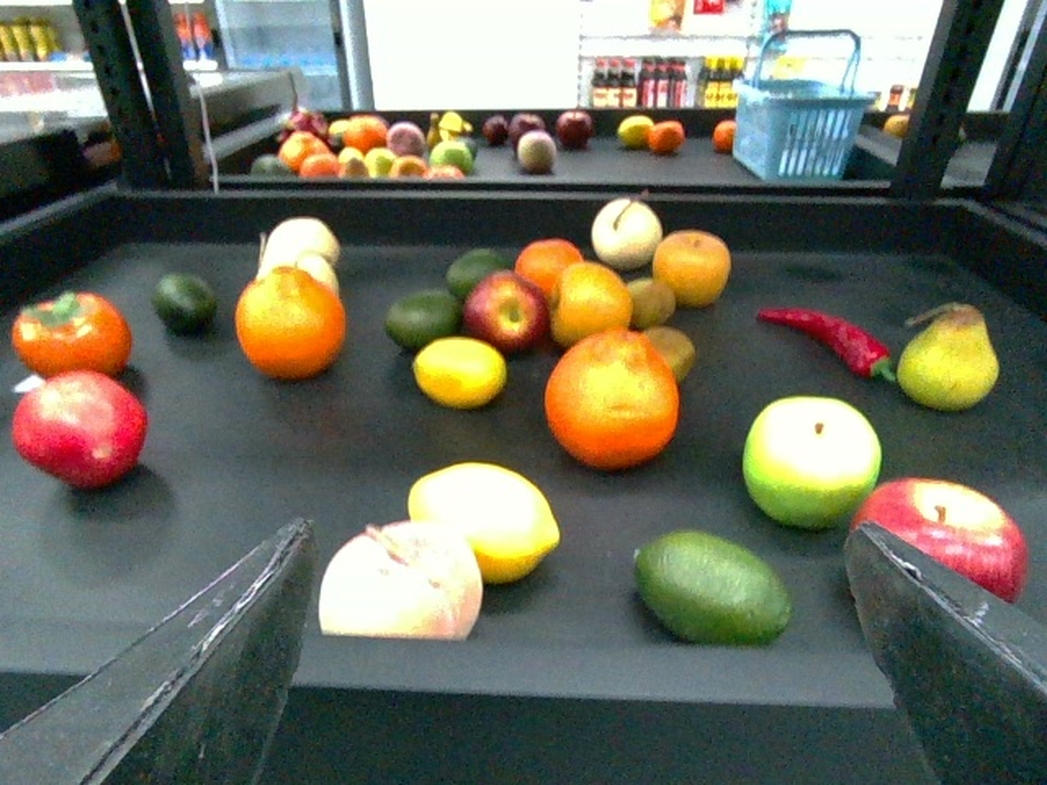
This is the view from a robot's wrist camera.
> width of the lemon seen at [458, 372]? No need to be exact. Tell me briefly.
I'd estimate 0.08 m.
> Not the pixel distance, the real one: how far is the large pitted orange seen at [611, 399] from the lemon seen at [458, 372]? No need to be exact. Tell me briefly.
Just about 0.15 m.
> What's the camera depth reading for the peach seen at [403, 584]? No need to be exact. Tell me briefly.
Looks like 0.31 m.
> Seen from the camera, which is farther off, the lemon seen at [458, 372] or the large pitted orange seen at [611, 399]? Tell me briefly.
the lemon
